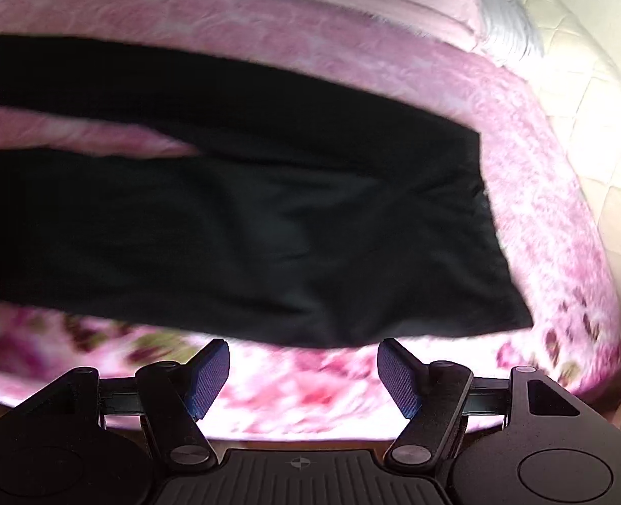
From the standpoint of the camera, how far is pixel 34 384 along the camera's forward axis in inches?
11.20

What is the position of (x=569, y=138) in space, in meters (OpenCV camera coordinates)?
(0.712, -0.311, 0.812)

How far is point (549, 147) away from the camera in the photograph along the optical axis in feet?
2.583

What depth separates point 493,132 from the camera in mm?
723

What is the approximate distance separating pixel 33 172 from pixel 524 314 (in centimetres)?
69.6

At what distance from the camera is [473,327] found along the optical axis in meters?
0.461

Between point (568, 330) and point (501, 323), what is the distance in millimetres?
188

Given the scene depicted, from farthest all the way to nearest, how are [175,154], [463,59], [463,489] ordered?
[463,59], [175,154], [463,489]

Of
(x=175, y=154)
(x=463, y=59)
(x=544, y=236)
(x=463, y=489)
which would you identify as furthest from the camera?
(x=463, y=59)

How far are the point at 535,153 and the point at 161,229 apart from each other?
80.6cm

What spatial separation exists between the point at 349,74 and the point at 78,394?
0.678 m

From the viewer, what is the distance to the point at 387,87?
0.653 meters

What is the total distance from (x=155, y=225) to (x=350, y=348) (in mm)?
255

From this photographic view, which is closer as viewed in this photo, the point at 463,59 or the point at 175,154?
the point at 175,154

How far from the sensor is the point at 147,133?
0.435 meters

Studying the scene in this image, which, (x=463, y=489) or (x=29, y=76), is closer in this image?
(x=463, y=489)

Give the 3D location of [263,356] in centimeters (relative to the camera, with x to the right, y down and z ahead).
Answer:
(-4.9, 10.8, 37.7)

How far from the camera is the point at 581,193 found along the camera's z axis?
746mm

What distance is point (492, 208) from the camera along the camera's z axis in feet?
1.954

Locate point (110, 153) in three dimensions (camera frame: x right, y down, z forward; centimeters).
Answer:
(-24.6, -12.3, 40.6)

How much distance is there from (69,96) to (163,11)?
0.276 meters

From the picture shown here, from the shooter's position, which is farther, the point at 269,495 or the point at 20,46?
the point at 20,46

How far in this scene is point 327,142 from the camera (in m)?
0.523
